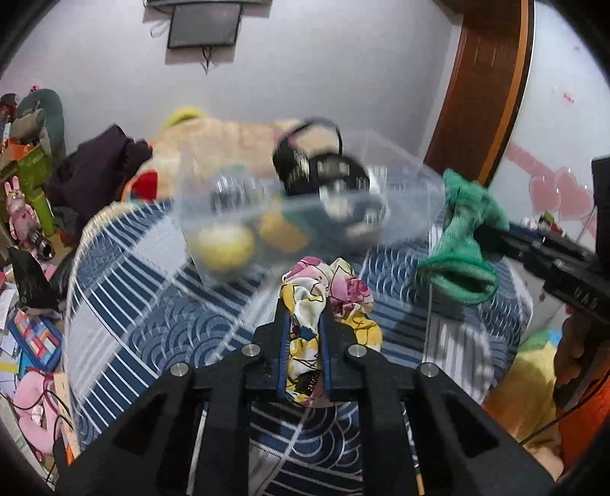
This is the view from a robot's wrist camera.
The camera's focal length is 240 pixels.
Question: Of pixel [397, 269] and pixel [139, 200], is the latter farther from the camera?
Answer: yes

Question: Please determine how far apart pixel [437, 89] and pixel [397, 269] are. (in m) Answer in a sentence.
Answer: The Euclidean distance from pixel [437, 89] to pixel [397, 269] measures 2.418 meters.

Question: the depth at pixel [437, 89]? (in m) Answer in a sentence.
Answer: Looking through the camera, pixel [437, 89] is about 1.627 meters away.

Question: Say the depth of pixel [311, 181]. (in m) Answer in a sentence.
Answer: Seen from the camera, pixel [311, 181] lies at a depth of 0.197 meters.

